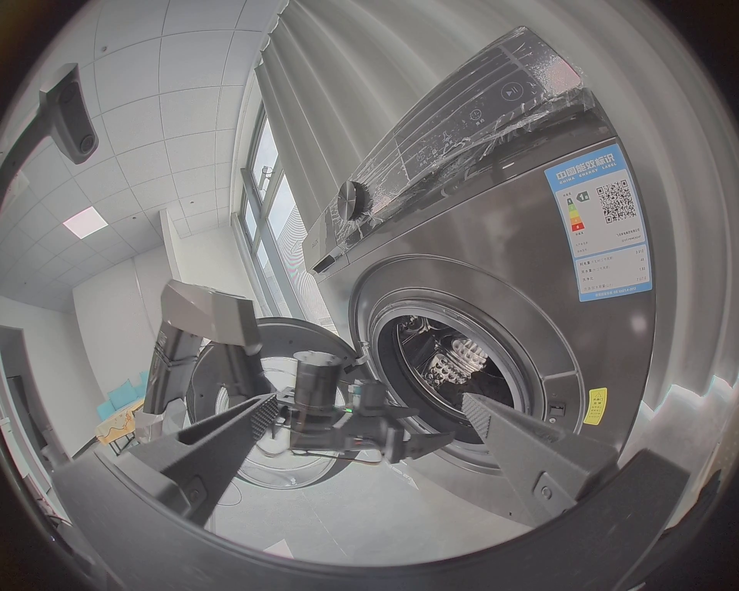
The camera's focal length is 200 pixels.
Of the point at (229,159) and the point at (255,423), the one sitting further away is the point at (229,159).
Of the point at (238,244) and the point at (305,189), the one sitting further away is the point at (238,244).
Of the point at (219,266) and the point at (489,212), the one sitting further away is the point at (219,266).
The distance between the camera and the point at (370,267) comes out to 0.319 m.
